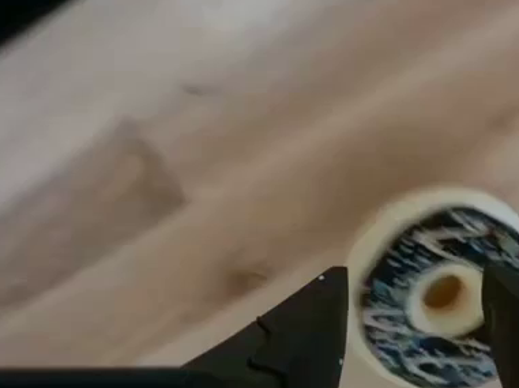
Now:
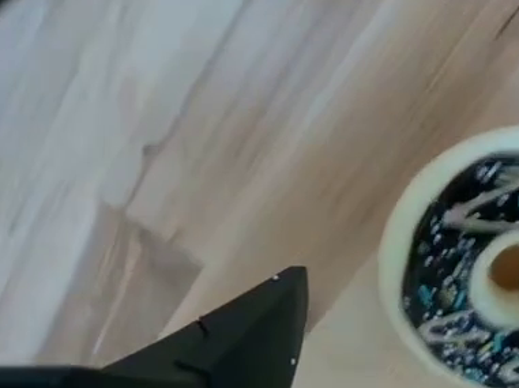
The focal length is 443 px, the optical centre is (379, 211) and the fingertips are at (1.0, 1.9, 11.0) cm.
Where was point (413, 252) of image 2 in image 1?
[386, 253]
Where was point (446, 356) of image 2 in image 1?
[376, 339]
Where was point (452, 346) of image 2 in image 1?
[384, 334]
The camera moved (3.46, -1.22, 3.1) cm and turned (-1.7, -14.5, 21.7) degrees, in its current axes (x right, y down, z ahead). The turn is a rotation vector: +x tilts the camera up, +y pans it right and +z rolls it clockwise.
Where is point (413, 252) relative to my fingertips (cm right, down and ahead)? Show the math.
Match in image 1: (386, 253)
Lens distortion: small
With the camera's turn undone = (386, 253) rotated by (1.7, 14.5, -21.7) degrees = (512, 214)
Shift in x = 512 - 413 = 99 px
Pixels from centre = 512 - 379 = 133 px
Depth = (focal length * move right - pixels from centre * move ahead) / shift = (443 * 3.46 - 133 * 3.1) / 99 = (1532.78 - 412.3) / 99 = 1120.48 / 99 = 11.3 cm
Right of the camera = (x - centre x) * depth / focal length = (413 - 379) * 11.3 / 443 = 0.9 cm
Down from the camera = (y - centre y) * depth / focal length = (252 - 211) * 11.3 / 443 = 1.0 cm
From the fingertips = (right, down, depth) - fingertips = (0.9, 1.0, 11.3) - (1.0, 1.9, 11.0) = (-0.1, -0.9, 0.3) cm
Would closing now pinch that exact spot? maybe
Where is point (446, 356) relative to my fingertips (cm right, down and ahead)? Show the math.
Match in image 1: (376, 339)
Lens distortion: small
With the camera's turn undone = (376, 339) rotated by (1.7, 14.5, -21.7) degrees = (535, 301)
Shift in x = 535 - 446 = 89 px
Pixels from centre = 535 - 379 = 156 px
Depth = (focal length * move right - pixels from centre * move ahead) / shift = (443 * 3.46 - 156 * 3.1) / 89 = (1532.78 - 483.6) / 89 = 1049.18 / 89 = 11.8 cm
Right of the camera = (x - centre x) * depth / focal length = (446 - 379) * 11.8 / 443 = 1.8 cm
Down from the camera = (y - centre y) * depth / focal length = (356 - 211) * 11.8 / 443 = 3.9 cm
From the fingertips = (right, down, depth) - fingertips = (1.8, 3.9, 11.8) - (1.0, 1.9, 11.0) = (0.8, 2.0, 0.8) cm
Would closing now pinch that exact spot? no
